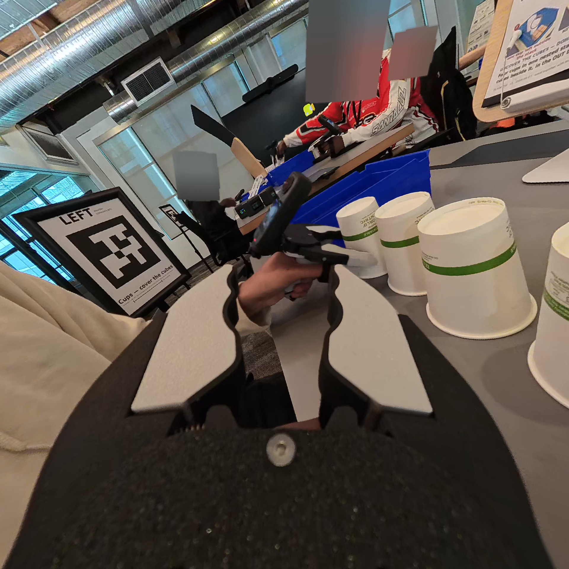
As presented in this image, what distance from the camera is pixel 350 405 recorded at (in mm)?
68

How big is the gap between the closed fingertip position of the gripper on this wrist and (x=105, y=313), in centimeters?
38.5

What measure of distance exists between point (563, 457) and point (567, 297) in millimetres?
98

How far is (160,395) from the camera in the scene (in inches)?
2.48

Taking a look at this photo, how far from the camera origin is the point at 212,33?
3.51 meters

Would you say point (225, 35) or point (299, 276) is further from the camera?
point (225, 35)

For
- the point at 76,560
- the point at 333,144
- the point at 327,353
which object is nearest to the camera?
the point at 76,560

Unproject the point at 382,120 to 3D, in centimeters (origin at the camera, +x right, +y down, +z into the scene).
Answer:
(47.4, -79.3, 115.2)

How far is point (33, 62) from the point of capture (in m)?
2.32

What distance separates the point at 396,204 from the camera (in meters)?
0.30

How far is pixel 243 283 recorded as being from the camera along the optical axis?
394 millimetres

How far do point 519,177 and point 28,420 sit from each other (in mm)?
751

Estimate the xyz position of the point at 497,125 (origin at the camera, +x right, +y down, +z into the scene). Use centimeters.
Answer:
(189.1, -141.0, 211.7)

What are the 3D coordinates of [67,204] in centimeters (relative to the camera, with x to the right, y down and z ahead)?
(-49.7, -18.3, 54.6)

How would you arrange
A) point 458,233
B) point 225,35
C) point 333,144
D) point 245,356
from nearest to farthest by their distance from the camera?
point 458,233 → point 333,144 → point 245,356 → point 225,35

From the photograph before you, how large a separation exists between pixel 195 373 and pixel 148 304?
0.65m

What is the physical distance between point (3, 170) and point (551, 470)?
4.82 m

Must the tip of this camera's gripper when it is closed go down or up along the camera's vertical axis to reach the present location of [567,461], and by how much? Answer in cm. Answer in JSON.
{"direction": "down", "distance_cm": 11.4}

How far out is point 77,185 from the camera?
401.4 centimetres

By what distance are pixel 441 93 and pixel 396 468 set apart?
179.7 centimetres

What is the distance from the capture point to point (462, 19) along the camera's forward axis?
436.0 centimetres

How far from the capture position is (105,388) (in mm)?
65

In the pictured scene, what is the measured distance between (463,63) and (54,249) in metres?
3.23

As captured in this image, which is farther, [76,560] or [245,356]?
[245,356]

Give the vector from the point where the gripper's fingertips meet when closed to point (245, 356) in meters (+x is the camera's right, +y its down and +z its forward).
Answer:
(-0.275, 0.521, 1.547)

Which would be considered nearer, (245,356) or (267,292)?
(267,292)

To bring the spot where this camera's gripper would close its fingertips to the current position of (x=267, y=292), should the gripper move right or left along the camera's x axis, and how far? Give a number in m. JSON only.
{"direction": "left", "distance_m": 0.025}
